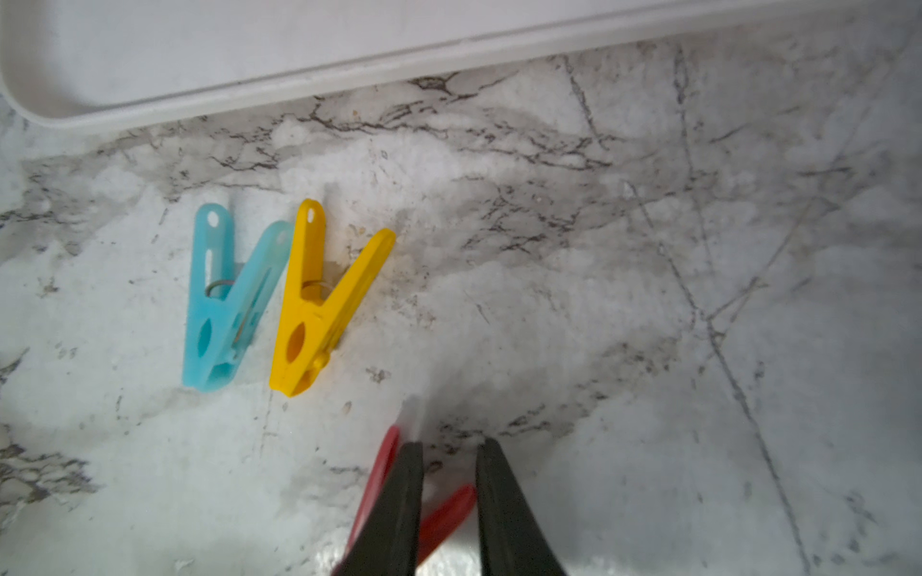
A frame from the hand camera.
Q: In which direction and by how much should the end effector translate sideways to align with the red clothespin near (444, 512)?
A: left: 0.002 meters
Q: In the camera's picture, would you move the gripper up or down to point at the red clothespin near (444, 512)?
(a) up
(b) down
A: b
